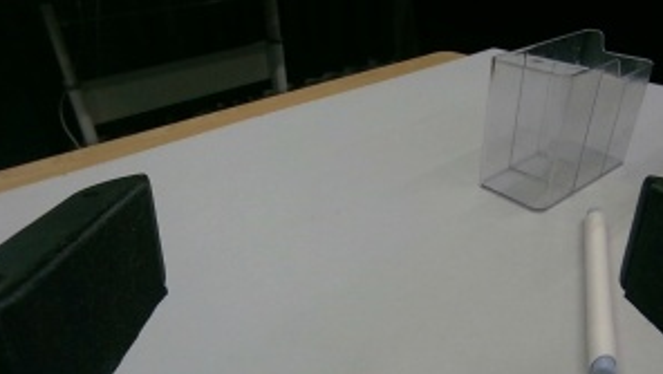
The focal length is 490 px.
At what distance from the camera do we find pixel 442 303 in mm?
276

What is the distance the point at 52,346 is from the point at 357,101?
0.539 meters

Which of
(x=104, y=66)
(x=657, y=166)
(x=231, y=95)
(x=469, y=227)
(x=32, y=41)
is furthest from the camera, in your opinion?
(x=231, y=95)

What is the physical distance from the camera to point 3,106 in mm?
1648

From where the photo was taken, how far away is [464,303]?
0.901 feet

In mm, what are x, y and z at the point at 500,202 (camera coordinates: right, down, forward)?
(130, 12, 368)

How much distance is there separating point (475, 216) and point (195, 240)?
0.204 m

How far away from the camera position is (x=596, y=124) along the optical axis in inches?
13.49

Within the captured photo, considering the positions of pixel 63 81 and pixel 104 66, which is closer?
pixel 63 81

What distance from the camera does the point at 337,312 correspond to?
0.277 m

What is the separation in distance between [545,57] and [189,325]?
0.327 m

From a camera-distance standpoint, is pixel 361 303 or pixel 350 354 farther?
pixel 361 303

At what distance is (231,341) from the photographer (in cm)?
26.3

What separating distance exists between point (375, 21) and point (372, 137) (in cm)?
252.7

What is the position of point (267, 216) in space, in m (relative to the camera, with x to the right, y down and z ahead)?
(-0.048, 0.023, 0.375)

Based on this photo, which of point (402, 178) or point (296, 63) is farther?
point (296, 63)

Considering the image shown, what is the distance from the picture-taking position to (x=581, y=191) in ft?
1.229

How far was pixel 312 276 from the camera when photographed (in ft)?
1.009

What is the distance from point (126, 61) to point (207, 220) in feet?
6.198

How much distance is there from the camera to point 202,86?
1961 millimetres

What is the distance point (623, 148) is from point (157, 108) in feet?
6.236

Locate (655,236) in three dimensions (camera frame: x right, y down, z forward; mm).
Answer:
(56, 8, 80)

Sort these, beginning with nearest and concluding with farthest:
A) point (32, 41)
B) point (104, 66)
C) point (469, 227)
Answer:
point (469, 227)
point (32, 41)
point (104, 66)
